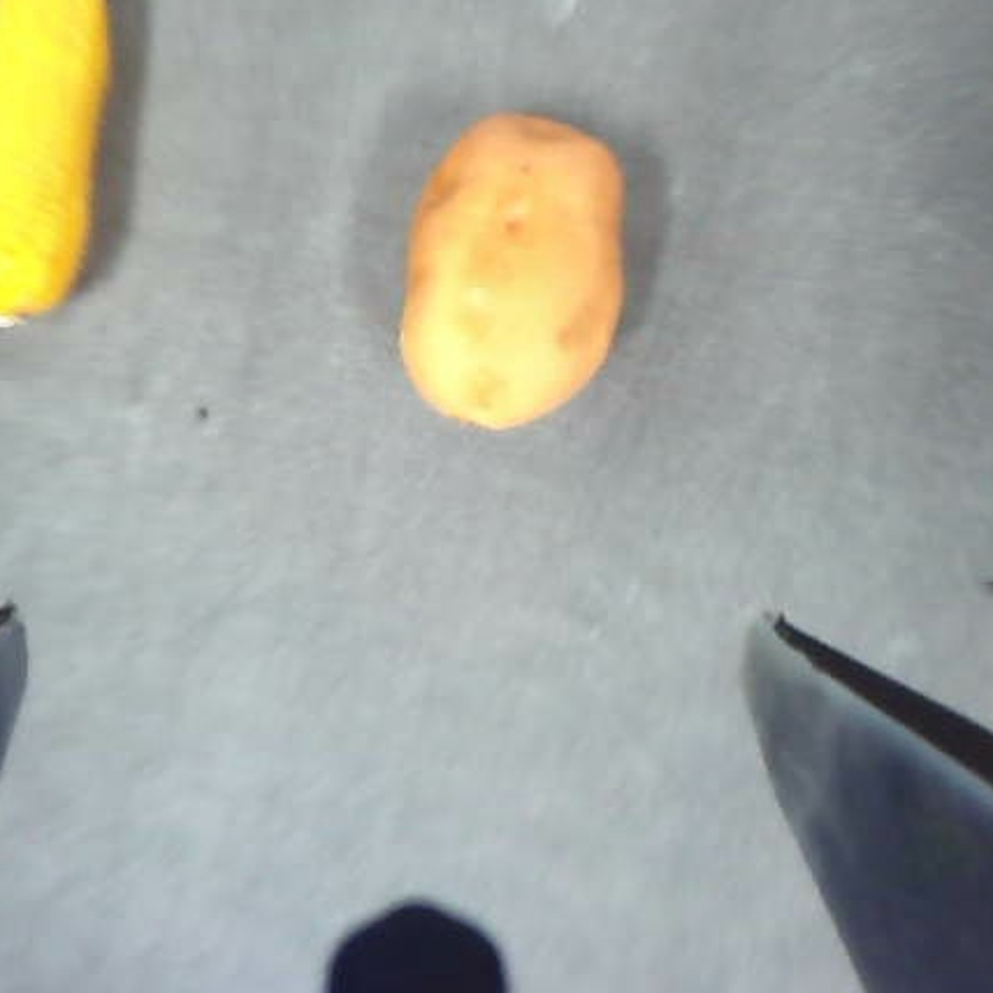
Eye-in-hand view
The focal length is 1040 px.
Which edge should a side-to-side scan start from, right or left, if the yellow corn cob is meant to come ahead of the brown-orange potato? -> Left
Where would you grab the yellow corn cob, its right or left side, to pull it out toward the nearest side edge of the image? -> Left
